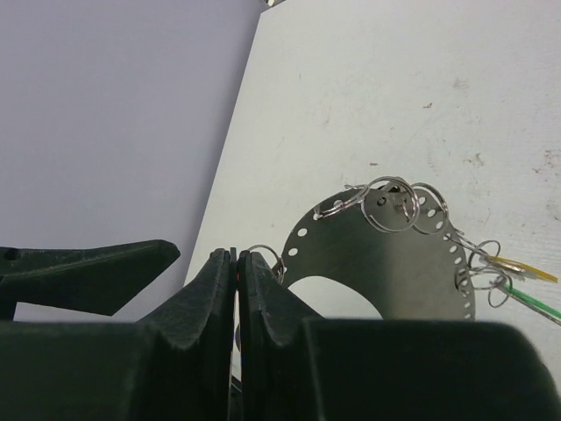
Does the camera see point (x=95, y=203) from a shorter distance than point (x=426, y=90)?
No
Find the distance between point (x=546, y=263) and the camera. Report lengths in m. A rough figure will do.
0.34 m
How far from the camera would you say point (x=370, y=229) is (m)? A rough figure will do.
0.18 m
Point (x=95, y=203) from point (x=53, y=123), distance (m)? A rough figure will do.
0.15 m
How far is point (x=426, y=90) away from point (x=546, y=263) (m)? A rough figure will do.
0.24 m
